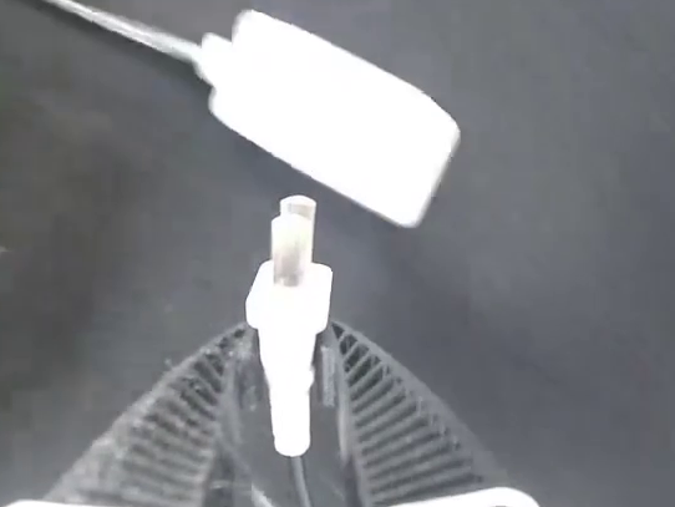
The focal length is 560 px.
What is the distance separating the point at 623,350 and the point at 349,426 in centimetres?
11.2

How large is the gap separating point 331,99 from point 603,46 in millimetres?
82

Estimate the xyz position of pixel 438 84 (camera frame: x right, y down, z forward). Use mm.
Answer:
(29, -48, 161)

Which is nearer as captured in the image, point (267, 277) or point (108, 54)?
point (267, 277)

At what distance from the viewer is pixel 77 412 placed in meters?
0.16

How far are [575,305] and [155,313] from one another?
0.12 metres

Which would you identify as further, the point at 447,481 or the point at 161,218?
the point at 161,218

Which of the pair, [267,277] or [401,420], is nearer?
[401,420]

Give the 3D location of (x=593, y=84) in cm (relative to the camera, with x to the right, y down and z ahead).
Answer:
(7.3, -4.8, 16.4)

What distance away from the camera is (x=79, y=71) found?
0.505 feet

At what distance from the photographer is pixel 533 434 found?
0.561 ft

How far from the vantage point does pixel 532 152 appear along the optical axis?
0.17 m

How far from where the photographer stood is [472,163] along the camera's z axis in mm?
164

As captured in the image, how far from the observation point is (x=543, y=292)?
0.551 feet

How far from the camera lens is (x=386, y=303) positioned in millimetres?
165

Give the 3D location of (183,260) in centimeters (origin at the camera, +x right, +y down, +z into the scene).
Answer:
(-4.4, 0.2, 16.0)

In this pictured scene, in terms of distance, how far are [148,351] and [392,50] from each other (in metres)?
0.11

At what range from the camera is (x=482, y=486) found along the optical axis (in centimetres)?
8.4

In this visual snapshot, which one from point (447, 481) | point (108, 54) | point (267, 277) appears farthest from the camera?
point (108, 54)

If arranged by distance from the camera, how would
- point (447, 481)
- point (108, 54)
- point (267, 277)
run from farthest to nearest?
1. point (108, 54)
2. point (267, 277)
3. point (447, 481)

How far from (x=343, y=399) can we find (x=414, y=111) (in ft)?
0.25

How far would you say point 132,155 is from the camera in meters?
0.16

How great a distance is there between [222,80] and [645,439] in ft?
0.53
